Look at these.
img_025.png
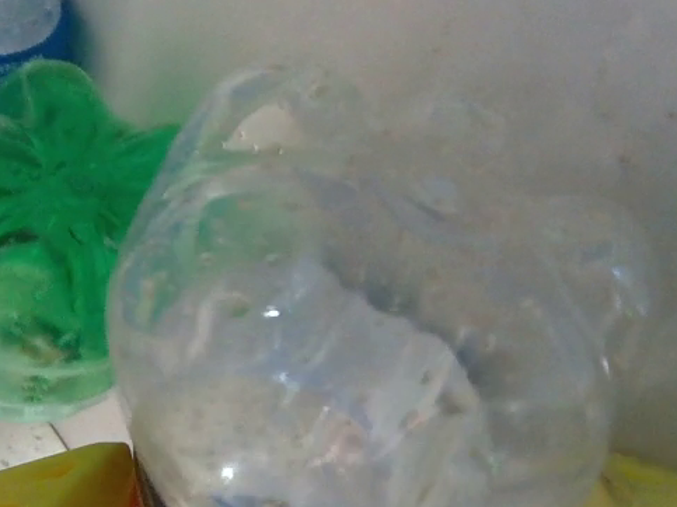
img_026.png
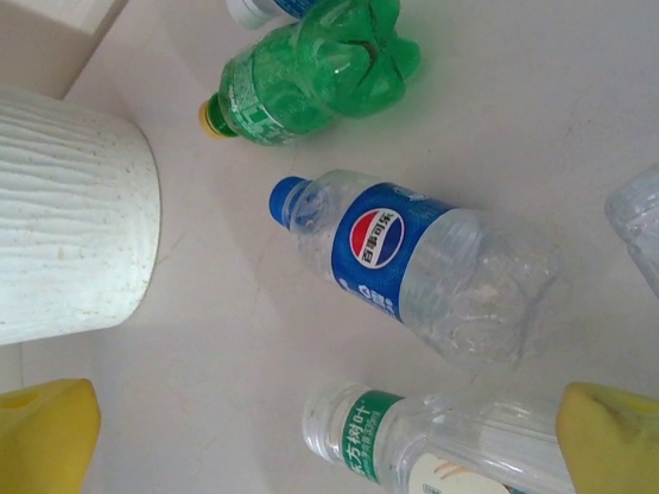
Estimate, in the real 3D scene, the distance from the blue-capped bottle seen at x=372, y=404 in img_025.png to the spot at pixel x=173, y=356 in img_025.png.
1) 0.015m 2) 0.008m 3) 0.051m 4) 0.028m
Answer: 4
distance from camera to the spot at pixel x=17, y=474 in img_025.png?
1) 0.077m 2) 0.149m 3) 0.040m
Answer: 1
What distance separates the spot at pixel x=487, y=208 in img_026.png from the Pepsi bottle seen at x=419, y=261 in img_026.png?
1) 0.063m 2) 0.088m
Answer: 1
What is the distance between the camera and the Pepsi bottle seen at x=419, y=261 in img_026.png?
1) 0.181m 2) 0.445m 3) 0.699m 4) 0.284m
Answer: 1
